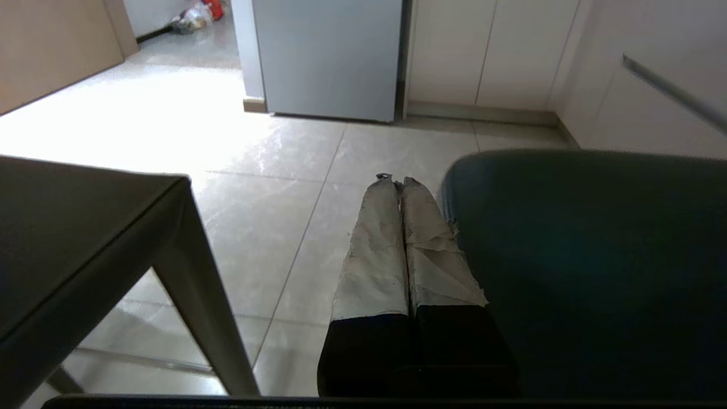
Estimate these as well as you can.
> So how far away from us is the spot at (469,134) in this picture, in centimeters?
Approximately 168.2 centimeters.
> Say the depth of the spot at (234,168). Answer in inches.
Somewhere near 55.5 inches.
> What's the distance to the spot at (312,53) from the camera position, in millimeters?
Approximately 1592 millimeters.
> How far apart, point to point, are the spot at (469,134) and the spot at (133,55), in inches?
The distance is about 91.5 inches.
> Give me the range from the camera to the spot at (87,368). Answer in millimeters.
About 758 millimeters from the camera.
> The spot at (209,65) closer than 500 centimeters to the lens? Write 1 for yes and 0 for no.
1
